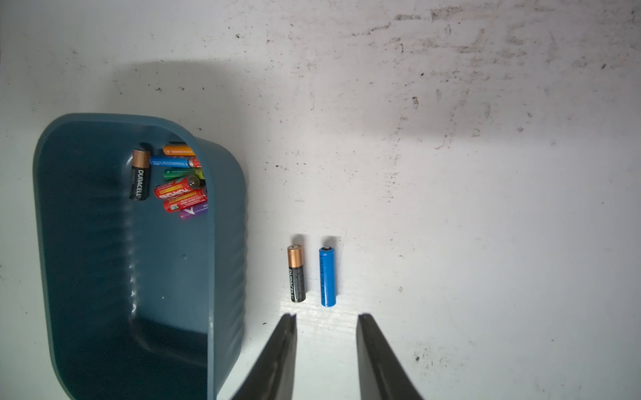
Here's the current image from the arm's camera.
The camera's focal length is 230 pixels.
Q: 0.18 metres forward along the gripper axis — would that still leave it short of the blue battery located at x=327, y=277?
A: No
Q: Estimate the straight-line distance from the gripper tips to the black-and-copper battery located at x=295, y=273.
A: Approximately 0.110 metres.
Q: Estimate the left/right move needed to align the gripper with the blue battery located at x=327, y=277.
A: Looks like 0.005 metres right.
